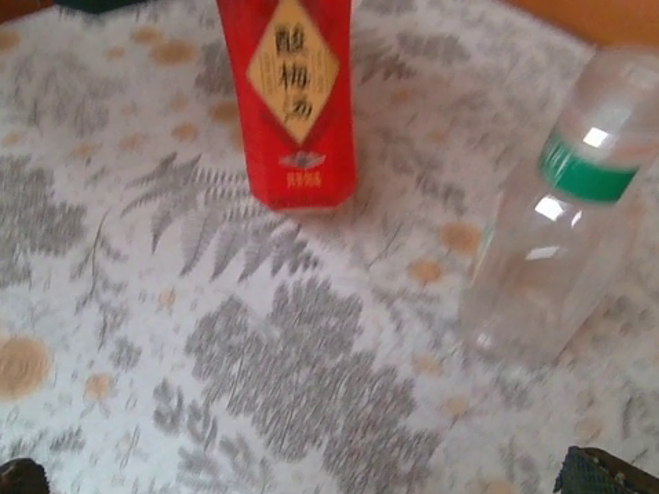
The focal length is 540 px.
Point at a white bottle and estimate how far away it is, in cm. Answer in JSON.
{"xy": [560, 239], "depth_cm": 23.0}
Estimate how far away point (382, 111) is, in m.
0.437
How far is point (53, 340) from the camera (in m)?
0.314
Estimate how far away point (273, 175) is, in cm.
29.0
